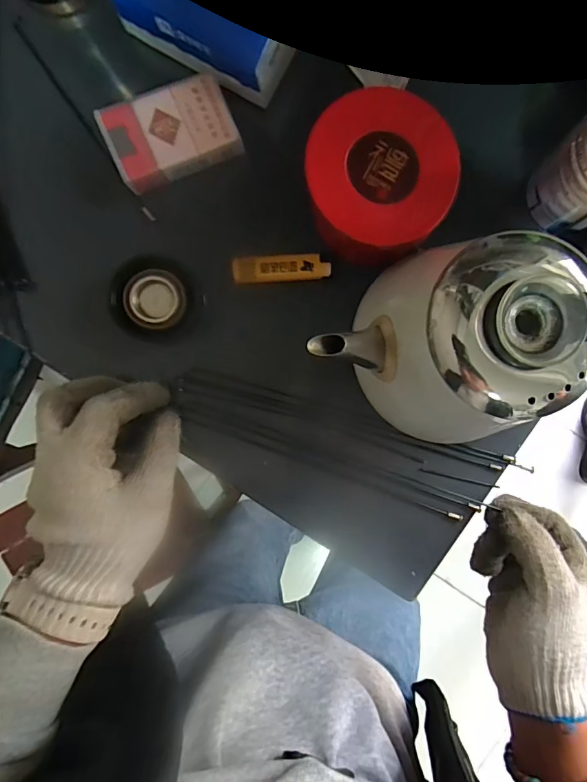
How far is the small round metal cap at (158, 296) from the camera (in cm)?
32.8
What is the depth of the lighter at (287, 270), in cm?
34.4
